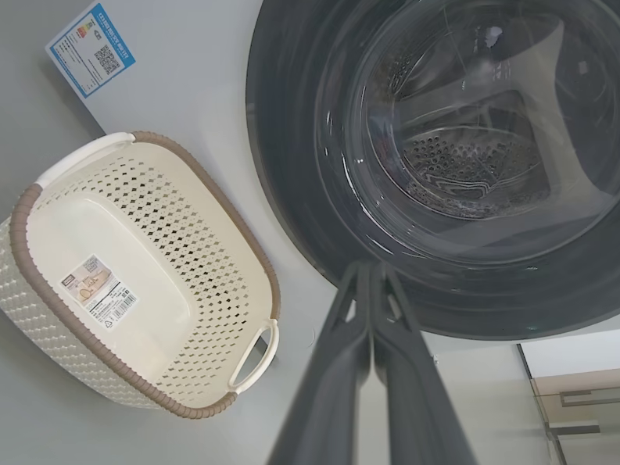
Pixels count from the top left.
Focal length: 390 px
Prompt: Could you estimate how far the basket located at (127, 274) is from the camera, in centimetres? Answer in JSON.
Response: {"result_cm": 44.3}

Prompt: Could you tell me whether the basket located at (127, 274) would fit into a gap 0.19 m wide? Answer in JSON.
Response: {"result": false}

